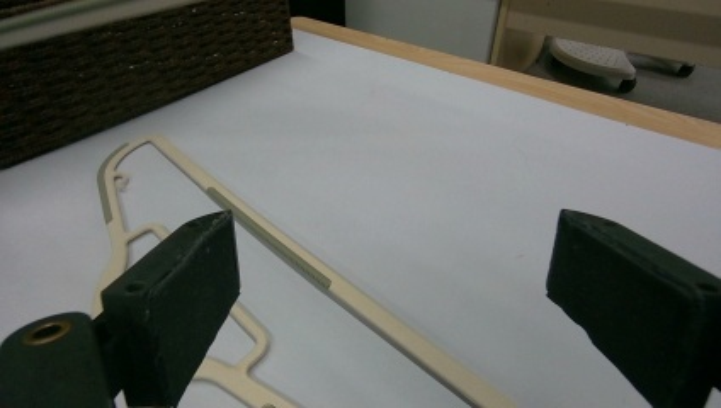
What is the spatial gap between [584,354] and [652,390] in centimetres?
15.7

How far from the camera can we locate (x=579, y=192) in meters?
0.295

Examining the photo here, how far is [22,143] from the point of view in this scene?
352 millimetres

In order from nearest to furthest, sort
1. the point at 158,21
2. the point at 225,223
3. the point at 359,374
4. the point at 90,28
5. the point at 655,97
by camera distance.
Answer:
the point at 225,223 → the point at 359,374 → the point at 90,28 → the point at 158,21 → the point at 655,97

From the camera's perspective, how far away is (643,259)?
0.228 feet

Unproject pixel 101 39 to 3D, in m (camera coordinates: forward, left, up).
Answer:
(0.359, 0.253, 0.160)

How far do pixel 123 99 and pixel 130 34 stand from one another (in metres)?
0.067

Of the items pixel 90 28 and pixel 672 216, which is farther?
pixel 90 28

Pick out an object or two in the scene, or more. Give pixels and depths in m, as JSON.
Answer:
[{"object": "dark wicker basket", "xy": [128, 68], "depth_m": 0.385}]

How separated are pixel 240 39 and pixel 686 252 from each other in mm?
492

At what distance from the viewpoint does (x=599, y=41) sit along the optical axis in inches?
48.45

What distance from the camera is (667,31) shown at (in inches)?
43.44

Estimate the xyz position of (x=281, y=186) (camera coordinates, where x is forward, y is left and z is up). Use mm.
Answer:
(318, 67, 15)

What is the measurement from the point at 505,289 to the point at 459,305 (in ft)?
0.107

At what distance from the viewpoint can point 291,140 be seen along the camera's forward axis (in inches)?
14.50

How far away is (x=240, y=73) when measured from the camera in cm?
48.8

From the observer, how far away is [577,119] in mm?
373

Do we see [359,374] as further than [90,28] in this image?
No
